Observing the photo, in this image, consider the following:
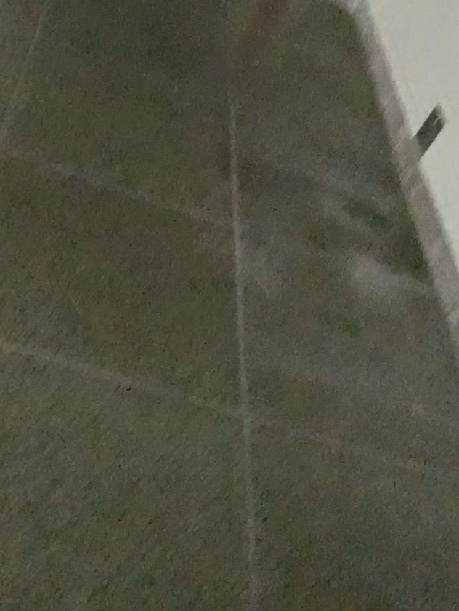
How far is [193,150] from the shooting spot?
282cm

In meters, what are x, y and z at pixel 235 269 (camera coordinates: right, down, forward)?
(0.01, -0.09, 2.47)

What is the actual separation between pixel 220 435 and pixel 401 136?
5.72ft

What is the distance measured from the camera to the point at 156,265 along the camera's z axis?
2353mm

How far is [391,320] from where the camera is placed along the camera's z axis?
2586 mm

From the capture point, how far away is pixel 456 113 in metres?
3.15

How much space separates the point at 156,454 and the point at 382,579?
489 millimetres

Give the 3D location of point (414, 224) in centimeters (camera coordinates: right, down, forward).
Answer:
(56, -25, 299)

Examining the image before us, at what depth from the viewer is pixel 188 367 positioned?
215 centimetres

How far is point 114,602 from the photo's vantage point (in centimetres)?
166

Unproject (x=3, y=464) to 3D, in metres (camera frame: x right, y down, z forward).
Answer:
(-0.40, 0.28, 1.76)

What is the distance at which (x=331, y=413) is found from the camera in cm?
223

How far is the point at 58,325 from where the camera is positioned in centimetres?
207

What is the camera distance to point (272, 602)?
5.87 ft
